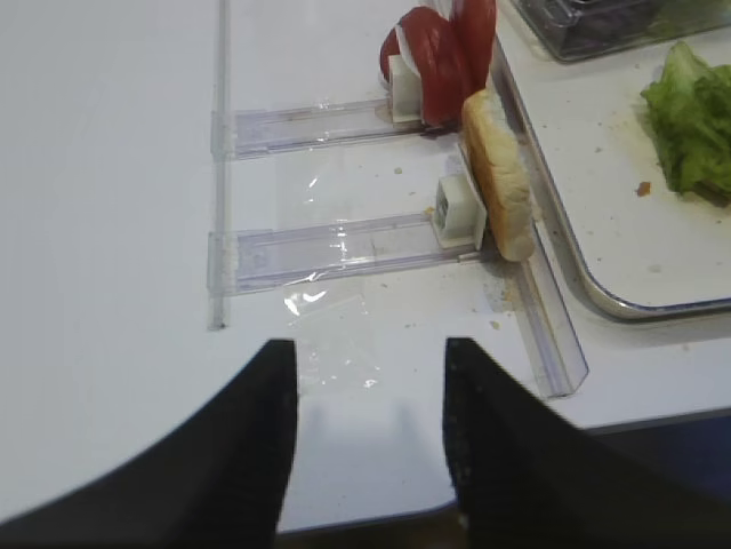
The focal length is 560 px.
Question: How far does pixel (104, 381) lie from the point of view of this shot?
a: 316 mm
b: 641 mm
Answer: a

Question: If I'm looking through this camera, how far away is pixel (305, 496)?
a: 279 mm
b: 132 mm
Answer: a

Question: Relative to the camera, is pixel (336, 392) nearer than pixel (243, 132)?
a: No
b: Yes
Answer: b

